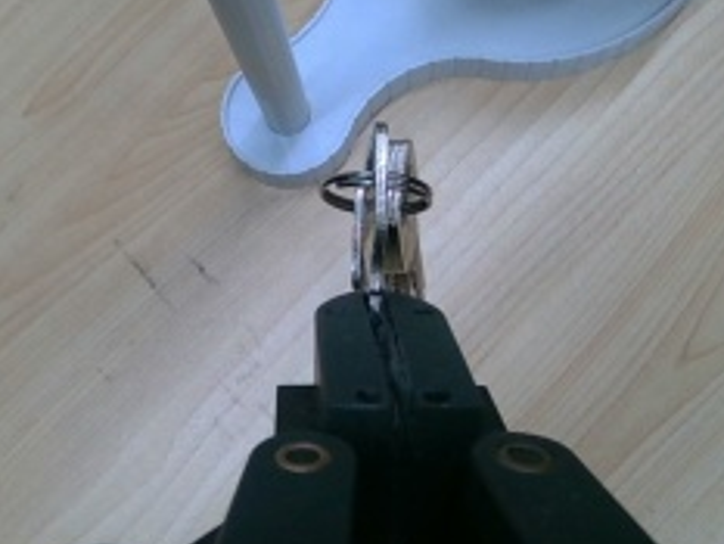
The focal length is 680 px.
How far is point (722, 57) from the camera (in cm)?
28.2
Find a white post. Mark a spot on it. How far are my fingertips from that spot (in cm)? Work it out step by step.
Where the fingertips would meet: pixel (362, 355), depth ≈ 11.4 cm
White post: pixel (262, 48), depth ≈ 22.5 cm
Forward = object depth - fingertip depth = 22.5 - 11.4 = 11.1 cm
Right of the fingertips ≈ -2.4 cm
Down from the fingertips ≈ -9.5 cm
Distance = √(forward² + right² + down²) = √(11.1² + (-2.4)² + (-9.5)²) = 14.8 cm
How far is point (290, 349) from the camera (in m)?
0.288
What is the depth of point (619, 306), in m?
0.273
